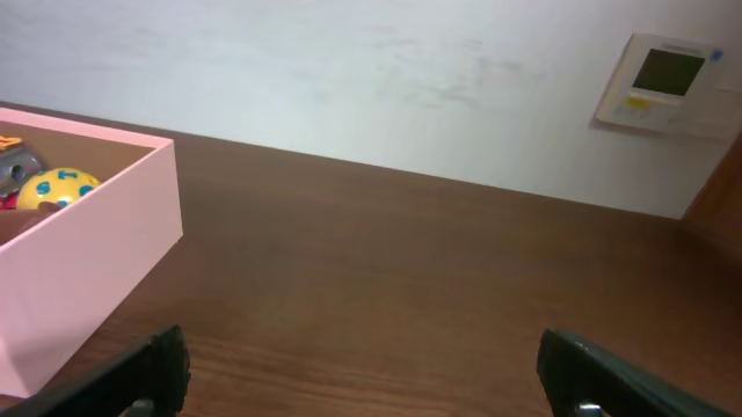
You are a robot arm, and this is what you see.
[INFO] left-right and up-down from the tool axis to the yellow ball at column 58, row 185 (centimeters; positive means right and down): (-25.7, 4.1)
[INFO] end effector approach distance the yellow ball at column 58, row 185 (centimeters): 21.4
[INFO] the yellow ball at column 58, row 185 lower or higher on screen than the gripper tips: higher
